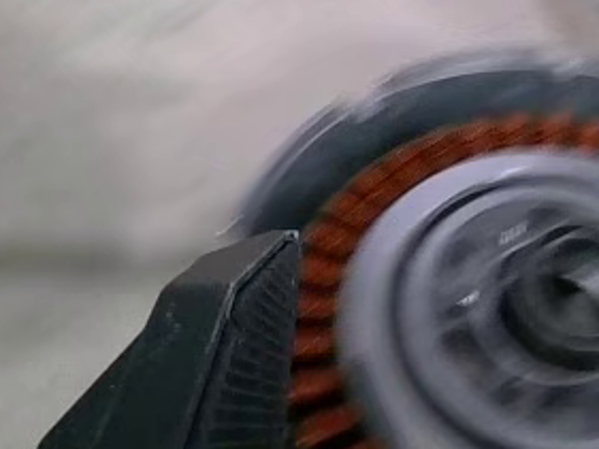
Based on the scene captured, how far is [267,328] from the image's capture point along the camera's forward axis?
9.1cm

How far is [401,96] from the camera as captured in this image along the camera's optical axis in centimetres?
13.0

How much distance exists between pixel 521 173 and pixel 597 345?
0.094ft

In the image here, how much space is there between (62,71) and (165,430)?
125 millimetres

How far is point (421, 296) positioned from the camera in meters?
0.113

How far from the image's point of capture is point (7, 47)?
0.599 feet

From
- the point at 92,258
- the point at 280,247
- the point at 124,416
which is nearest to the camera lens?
the point at 124,416

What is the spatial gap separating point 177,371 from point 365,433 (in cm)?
4.2

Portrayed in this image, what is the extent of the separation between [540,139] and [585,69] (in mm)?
16

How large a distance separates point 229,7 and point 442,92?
6.9 centimetres

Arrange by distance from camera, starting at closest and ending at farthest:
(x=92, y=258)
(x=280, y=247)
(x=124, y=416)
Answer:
(x=124, y=416)
(x=280, y=247)
(x=92, y=258)

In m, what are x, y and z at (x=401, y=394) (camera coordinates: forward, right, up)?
(0.107, 0.013, -0.022)

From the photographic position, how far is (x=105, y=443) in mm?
67

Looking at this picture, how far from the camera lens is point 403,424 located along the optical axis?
106mm

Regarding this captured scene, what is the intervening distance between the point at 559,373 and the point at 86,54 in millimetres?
119

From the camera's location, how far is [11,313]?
0.144m

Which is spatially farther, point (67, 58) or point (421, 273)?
point (67, 58)

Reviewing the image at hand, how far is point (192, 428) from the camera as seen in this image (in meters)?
0.068

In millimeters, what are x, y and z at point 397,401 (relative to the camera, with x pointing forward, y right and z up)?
(107, 13, -22)

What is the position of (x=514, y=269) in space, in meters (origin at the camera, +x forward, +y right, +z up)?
(0.114, 0.030, -0.006)

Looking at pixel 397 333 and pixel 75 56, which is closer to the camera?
pixel 397 333

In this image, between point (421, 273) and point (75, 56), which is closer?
point (421, 273)

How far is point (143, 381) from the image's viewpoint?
2.82 inches
